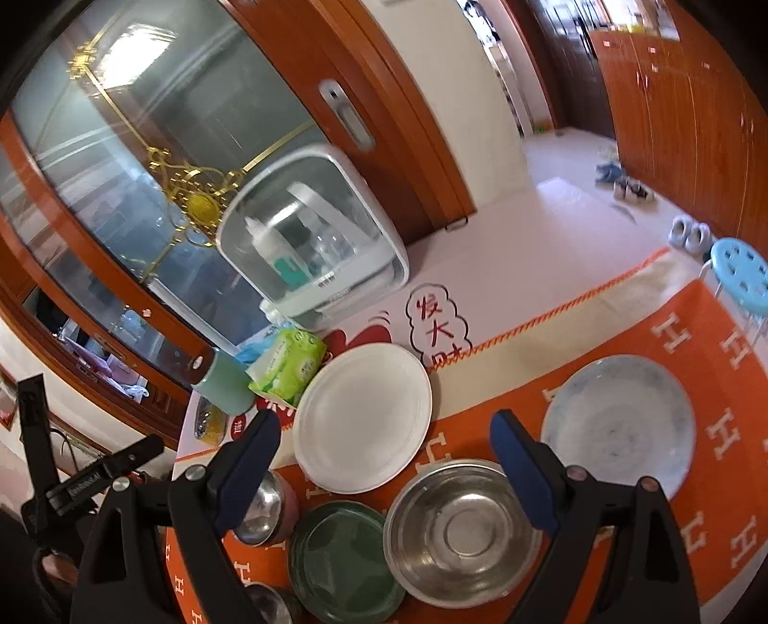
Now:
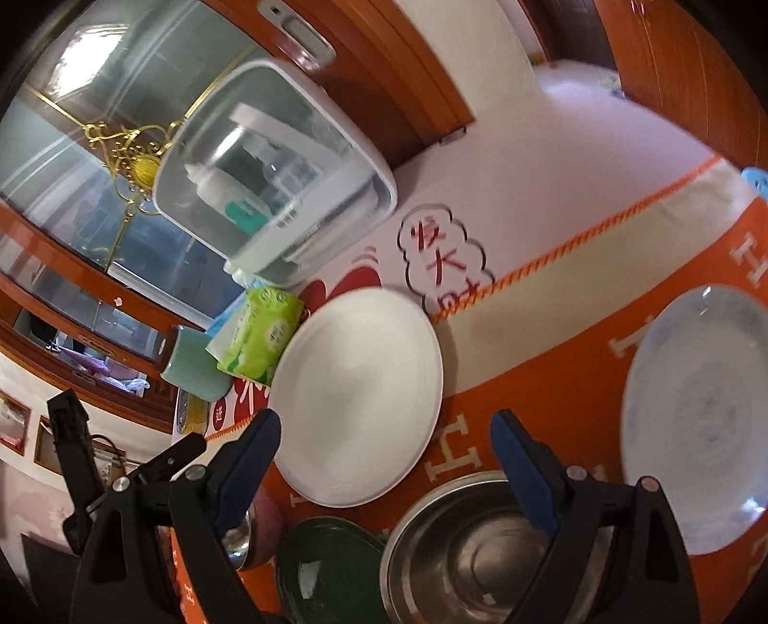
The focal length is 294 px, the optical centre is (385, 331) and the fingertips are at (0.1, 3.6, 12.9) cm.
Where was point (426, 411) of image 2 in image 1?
[417, 430]
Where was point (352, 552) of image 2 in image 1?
[360, 528]
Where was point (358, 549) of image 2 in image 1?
[366, 526]
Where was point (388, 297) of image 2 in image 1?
[395, 351]
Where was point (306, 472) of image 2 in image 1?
[322, 469]
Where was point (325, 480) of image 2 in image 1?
[338, 474]
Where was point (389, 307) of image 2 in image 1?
[397, 359]
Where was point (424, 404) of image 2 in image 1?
[416, 426]
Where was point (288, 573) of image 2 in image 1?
[300, 551]
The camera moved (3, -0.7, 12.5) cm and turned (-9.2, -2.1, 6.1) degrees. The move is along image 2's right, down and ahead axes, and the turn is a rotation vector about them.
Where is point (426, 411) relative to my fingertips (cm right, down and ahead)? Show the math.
In image 1: (417, 430)
Lens distortion: small
With the camera's turn undone = (417, 430) rotated by (9.2, 2.1, -6.1) degrees = (434, 376)
Shift in y = 376 − 411 = -35 px
Pixels from centre = 376 − 331 = 45 px
Depth = (focal length × move down − pixels from centre × move ahead) ÷ shift = (294 × (-0.7) − 45 × 12.5) ÷ (-35) = (-205.8 − 562.5) ÷ (-35) = -768.3 ÷ (-35) = 22.0 cm
Right of the camera ≈ 3.2 cm
Down from the camera ≈ 6.2 cm
Offset = (right, down, depth) − fingertips = (3.2, 6.2, 22.0) − (0.1, 3.6, 12.9) = (3.1, 2.6, 9.1) cm
Between the fingers? no
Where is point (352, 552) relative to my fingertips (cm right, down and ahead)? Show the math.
In image 1: (360, 528)
Lens distortion: too large to triangulate
Estimated depth ≈ 20.3 cm
Right of the camera ≈ -2.8 cm
Down from the camera ≈ 19.4 cm
Offset = (right, down, depth) − fingertips = (-2.8, 19.4, 20.3) − (0.1, 3.6, 12.9) = (-2.9, 15.8, 7.4) cm
Between the fingers? no
